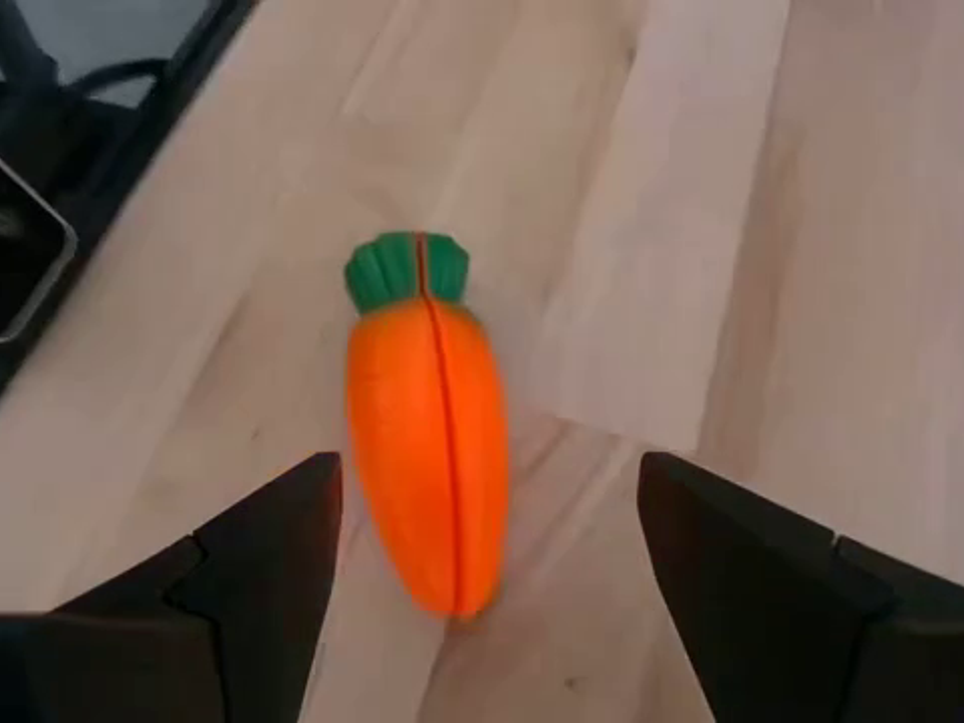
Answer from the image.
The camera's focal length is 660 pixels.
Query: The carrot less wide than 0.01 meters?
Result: nope
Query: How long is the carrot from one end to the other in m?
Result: 0.087 meters
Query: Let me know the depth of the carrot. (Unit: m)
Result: 0.134 meters
